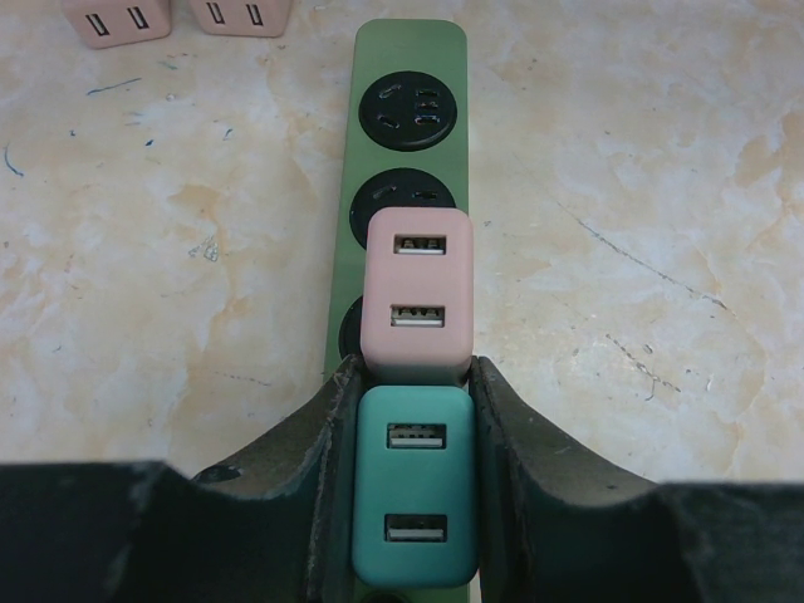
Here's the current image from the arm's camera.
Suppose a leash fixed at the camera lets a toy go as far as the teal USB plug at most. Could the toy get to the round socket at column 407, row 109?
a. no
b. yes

a.

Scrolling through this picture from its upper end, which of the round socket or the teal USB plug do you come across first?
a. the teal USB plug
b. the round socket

b.

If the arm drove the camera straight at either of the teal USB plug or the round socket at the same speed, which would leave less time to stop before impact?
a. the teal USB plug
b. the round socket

a.

